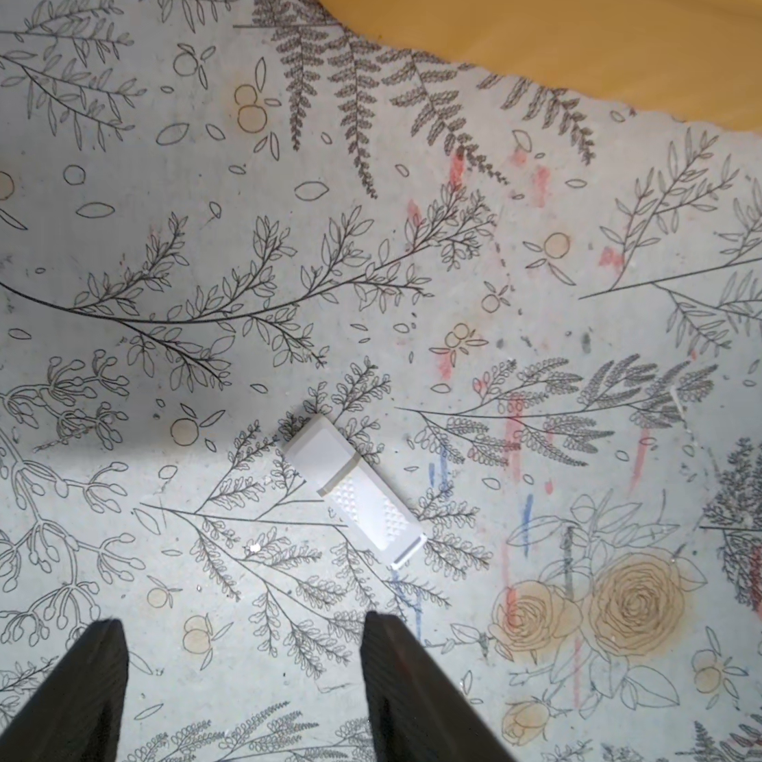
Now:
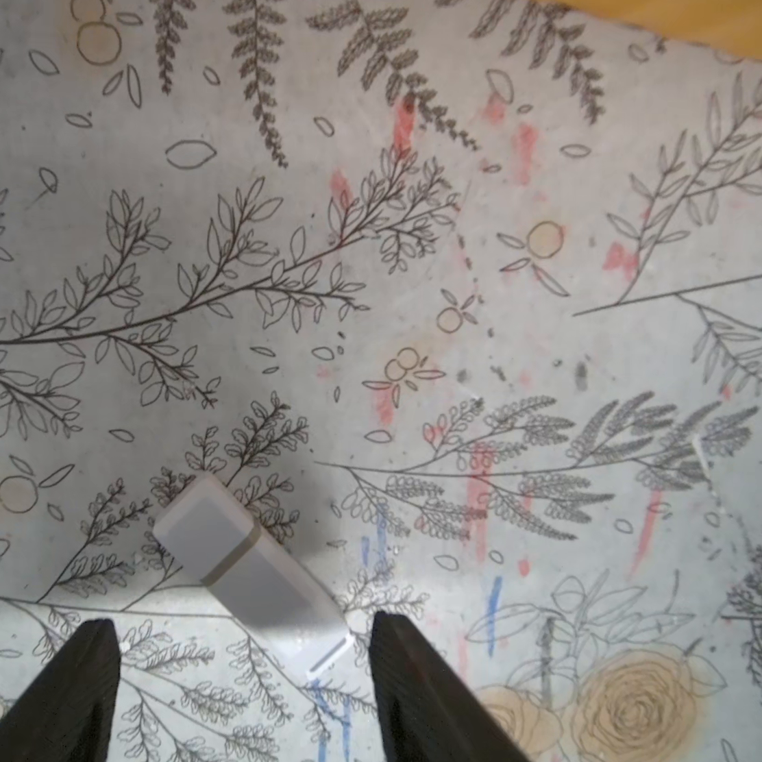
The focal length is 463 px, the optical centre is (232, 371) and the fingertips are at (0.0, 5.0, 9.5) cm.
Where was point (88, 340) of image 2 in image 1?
[238, 320]
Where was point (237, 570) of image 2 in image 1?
[343, 486]
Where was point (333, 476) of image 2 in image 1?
[408, 418]
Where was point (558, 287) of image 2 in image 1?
[567, 279]
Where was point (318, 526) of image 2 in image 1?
[397, 455]
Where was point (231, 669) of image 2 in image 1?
[333, 566]
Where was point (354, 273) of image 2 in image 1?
[423, 270]
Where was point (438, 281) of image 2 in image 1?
[481, 275]
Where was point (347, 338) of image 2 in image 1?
[418, 317]
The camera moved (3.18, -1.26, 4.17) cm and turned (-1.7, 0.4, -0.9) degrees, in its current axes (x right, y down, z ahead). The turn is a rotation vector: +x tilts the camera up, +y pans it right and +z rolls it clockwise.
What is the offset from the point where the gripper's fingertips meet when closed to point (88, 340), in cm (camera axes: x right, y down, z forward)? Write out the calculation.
In image 1: (238, 320)
Lens distortion: small
Corrected for the turn = (238, 320) rotated by (1.7, -0.4, 0.9) degrees = (236, 306)
Parallax in x = 236 − 88 = 148 px
Pixels from centre = 236 − 232 = 4 px
Depth = (focal length × move right − pixels from centre × move ahead) / parallax = (463 × 3.18 − 4 × 4.17) / 148 = (1472.34 − 16.68) / 148 = 1455.66 / 148 = 9.8 cm
Right of the camera = (x − centre x) × depth / focal length = (88 − 232) × 9.8 / 463 = -3.0 cm
Down from the camera = (y − centre y) × depth / focal length = (340 − 371) × 9.8 / 463 = -0.7 cm
From the fingertips = (right, down, depth) − fingertips = (-3.0, -0.7, 9.8) − (0.0, 5.0, 9.5) = (-3.0, -5.7, 0.3) cm
Would the fingertips close on that exact spot? no
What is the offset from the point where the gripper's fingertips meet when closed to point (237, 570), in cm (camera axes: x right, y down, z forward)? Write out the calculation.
In image 1: (343, 486)
Lens distortion: small
Corrected for the turn = (343, 486) rotated by (1.7, -0.4, 0.9) degrees = (337, 473)
Parallax in x = 337 − 237 = 100 px
Pixels from centre = 337 − 232 = 105 px
Depth = (focal length × move right − pixels from centre × move ahead) / parallax = (463 × 3.18 − 105 × 4.17) / 100 = (1472.34 − 437.85) / 100 = 1034.49 / 100 = 10.3 cm
Right of the camera ≈ 0.1 cm
Down from the camera ≈ 4.1 cm
From the fingertips = (right, down, depth) − fingertips = (0.1, 4.1, 10.3) − (0.0, 5.0, 9.5) = (0.1, -0.9, 0.8) cm
Would the fingertips close on that exact spot? maybe
